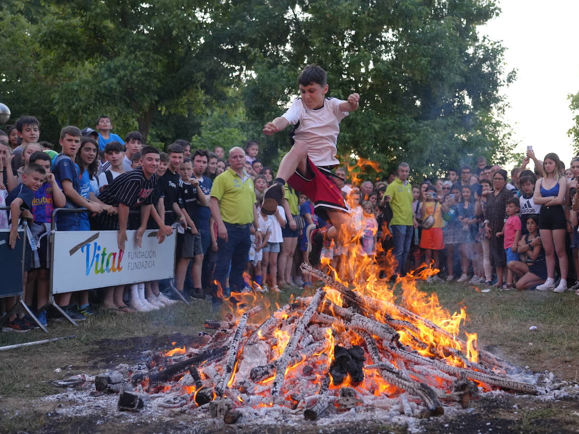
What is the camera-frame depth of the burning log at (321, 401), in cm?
399.4
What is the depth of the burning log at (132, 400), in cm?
416.8
